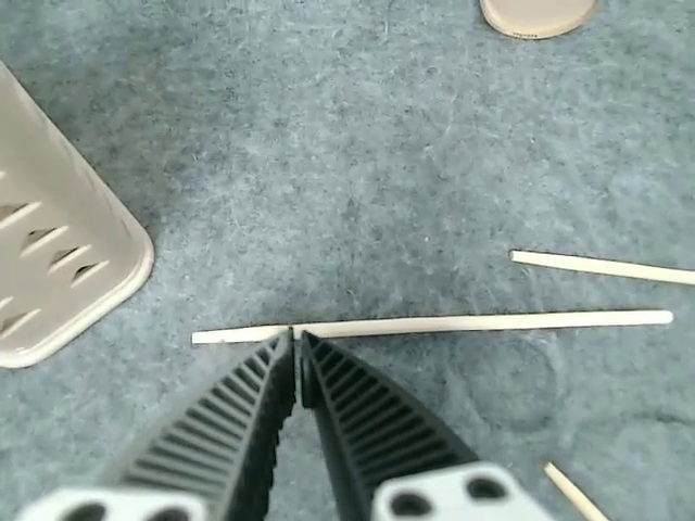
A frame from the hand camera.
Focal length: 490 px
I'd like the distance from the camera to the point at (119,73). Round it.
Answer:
About 20 centimetres.
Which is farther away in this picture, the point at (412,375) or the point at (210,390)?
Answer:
The point at (412,375).
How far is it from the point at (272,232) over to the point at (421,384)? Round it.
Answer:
About 8 centimetres.
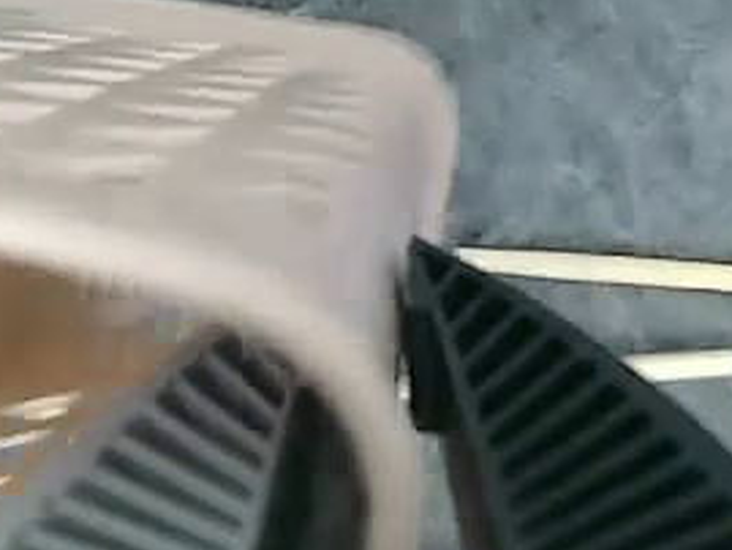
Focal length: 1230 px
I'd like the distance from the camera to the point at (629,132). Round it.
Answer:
About 25 centimetres.
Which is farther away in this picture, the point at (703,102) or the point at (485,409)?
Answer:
The point at (703,102).
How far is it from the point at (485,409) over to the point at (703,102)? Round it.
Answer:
About 16 centimetres.
